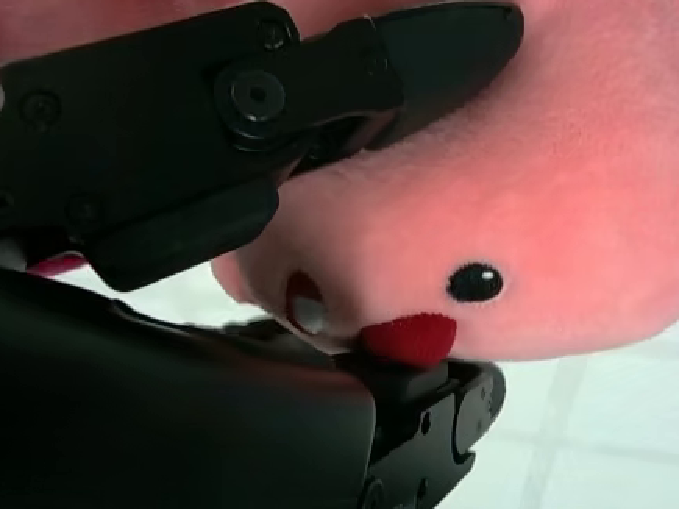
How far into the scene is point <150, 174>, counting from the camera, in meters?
0.071

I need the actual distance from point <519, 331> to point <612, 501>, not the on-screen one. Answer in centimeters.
30.5

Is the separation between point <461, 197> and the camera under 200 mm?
yes

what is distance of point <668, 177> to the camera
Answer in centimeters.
9.7

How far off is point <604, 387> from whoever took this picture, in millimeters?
274

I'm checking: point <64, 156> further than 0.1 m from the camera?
no

